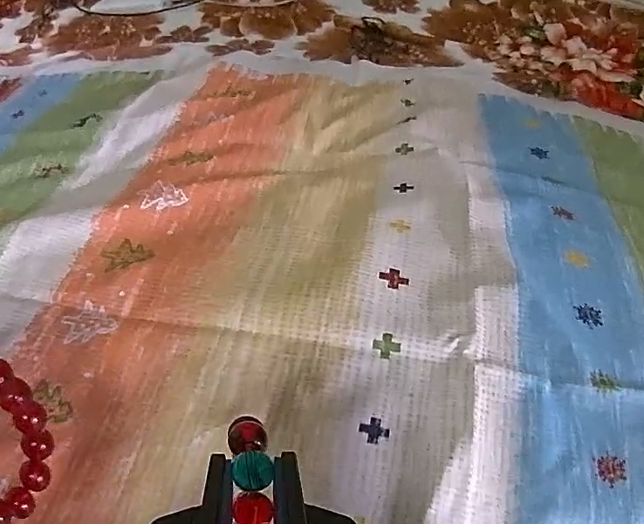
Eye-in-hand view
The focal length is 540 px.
camera to the spot at <30, 219> distance pls
Measure in mm. Leave out the unit.

410

depth of the spot at <218, 32>
Measure in mm. Leave out the unit.

742

For this image, is the camera closer to the spot at <268, 519> or not, when compared with the spot at <473, 46>?

yes

